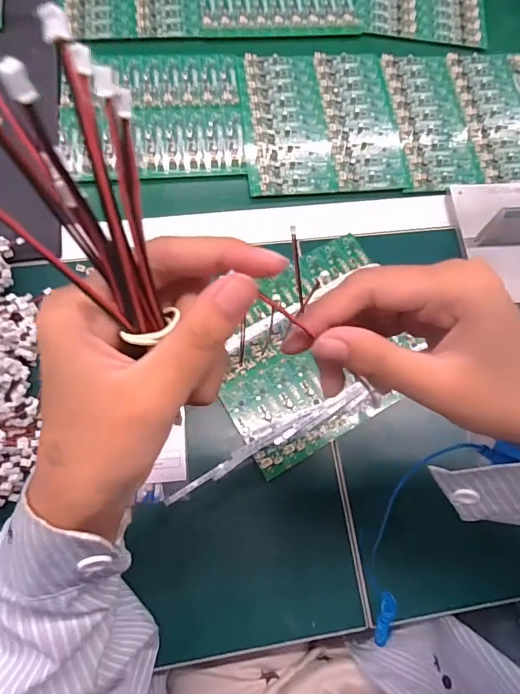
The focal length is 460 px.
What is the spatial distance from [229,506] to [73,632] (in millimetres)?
177

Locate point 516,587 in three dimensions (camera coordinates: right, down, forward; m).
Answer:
(0.189, 0.177, 0.337)

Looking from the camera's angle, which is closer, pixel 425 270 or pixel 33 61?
pixel 425 270

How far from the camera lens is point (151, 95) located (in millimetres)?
506

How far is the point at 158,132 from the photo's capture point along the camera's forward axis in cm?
49.3

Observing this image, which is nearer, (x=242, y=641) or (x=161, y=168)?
(x=242, y=641)

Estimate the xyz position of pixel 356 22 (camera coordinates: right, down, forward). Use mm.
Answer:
(119, -399, 558)

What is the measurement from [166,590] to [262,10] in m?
0.636

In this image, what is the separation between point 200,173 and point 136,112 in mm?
103

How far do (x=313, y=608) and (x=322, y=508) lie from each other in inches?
2.97

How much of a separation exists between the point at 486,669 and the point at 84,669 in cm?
26.6

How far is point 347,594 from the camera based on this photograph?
14.45 inches

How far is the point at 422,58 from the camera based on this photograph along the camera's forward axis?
0.549 metres

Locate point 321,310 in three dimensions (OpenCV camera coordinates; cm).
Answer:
(2.4, -1.5, 18.2)

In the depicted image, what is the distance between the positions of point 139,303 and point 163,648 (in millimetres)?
304

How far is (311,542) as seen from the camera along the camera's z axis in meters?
0.382

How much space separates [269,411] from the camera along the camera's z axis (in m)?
0.404

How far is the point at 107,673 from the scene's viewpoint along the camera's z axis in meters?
0.265

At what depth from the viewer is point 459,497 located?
9.37 inches

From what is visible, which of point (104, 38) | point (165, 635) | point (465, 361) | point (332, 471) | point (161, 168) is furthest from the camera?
point (104, 38)

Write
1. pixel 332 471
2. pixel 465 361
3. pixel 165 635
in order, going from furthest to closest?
pixel 332 471
pixel 165 635
pixel 465 361

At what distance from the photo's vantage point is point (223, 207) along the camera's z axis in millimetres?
476
